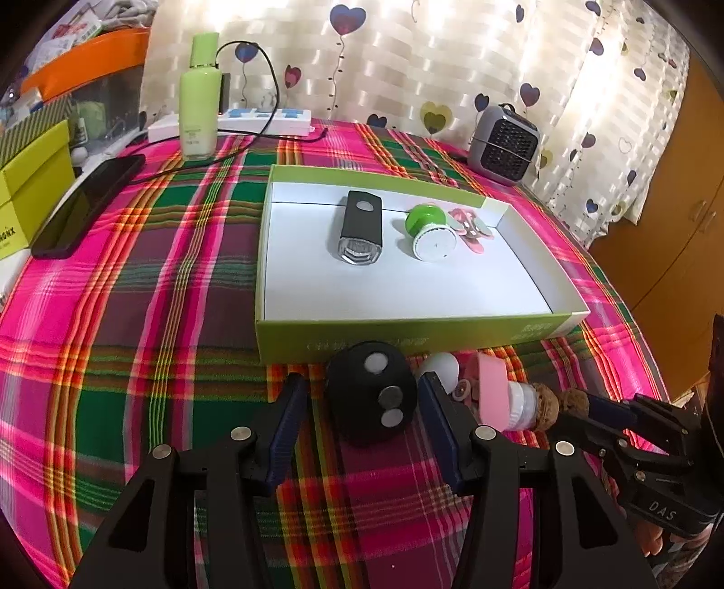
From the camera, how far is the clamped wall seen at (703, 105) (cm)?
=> clamped wall not visible
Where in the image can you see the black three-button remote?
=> (370, 392)
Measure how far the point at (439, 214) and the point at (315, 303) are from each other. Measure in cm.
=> around 11.9 cm
